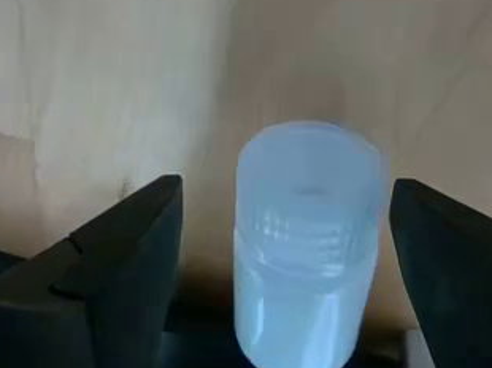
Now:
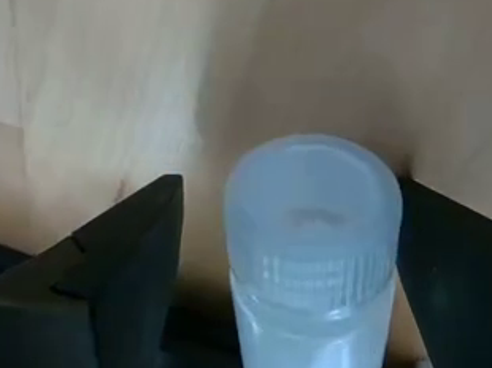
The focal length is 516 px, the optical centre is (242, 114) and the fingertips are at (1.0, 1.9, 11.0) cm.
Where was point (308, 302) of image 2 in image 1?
[309, 258]
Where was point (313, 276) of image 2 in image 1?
[315, 235]
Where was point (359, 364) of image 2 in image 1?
[345, 316]
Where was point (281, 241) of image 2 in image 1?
[286, 209]
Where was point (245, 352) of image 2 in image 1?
[241, 322]
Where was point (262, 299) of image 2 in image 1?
[267, 257]
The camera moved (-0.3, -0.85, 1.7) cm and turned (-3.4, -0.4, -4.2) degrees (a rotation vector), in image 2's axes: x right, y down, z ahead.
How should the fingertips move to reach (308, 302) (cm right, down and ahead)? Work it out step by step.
In image 1: (309, 258)
Lens distortion: small
Without the rotation = (309, 258) rotated by (3.4, 0.4, 4.2) degrees = (302, 230)
Disparity in y = 230 - 302 = -72 px
Pixels from centre = 230 - 114 = 116 px
Depth = (focal length · move down - pixels from centre · move ahead) / disparity = (516 · (-0.85) - 116 · 1.7) / (-72) = (-438.6 - 197.2) / (-72) = -635.8 / (-72) = 8.8 cm
Right of the camera = (x - centre x) · depth / focal length = (308 - 242) · 8.8 / 516 = 1.1 cm
Down from the camera = (y - centre y) · depth / focal length = (302 - 114) · 8.8 / 516 = 3.2 cm
Offset = (right, down, depth) - fingertips = (1.1, 3.2, 8.8) - (1.0, 1.9, 11.0) = (0.1, 1.3, -2.2) cm
If I closed now, would that point be between the fingertips? yes
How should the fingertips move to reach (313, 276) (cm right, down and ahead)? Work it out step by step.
In image 1: (315, 235)
Lens distortion: small
Without the rotation = (315, 235) rotated by (3.4, 0.4, 4.2) degrees = (310, 208)
Disparity in y = 208 - 276 = -68 px
Pixels from centre = 208 - 114 = 94 px
Depth = (focal length · move down - pixels from centre · move ahead) / disparity = (516 · (-0.85) - 94 · 1.7) / (-68) = (-438.6 - 159.8) / (-68) = -598.4 / (-68) = 8.8 cm
Right of the camera = (x - centre x) · depth / focal length = (313 - 242) · 8.8 / 516 = 1.2 cm
Down from the camera = (y - centre y) · depth / focal length = (276 - 114) · 8.8 / 516 = 2.8 cm
Offset = (right, down, depth) - fingertips = (1.2, 2.8, 8.8) - (1.0, 1.9, 11.0) = (0.2, 0.9, -2.2) cm
If I closed now, would that point be between the fingertips? yes
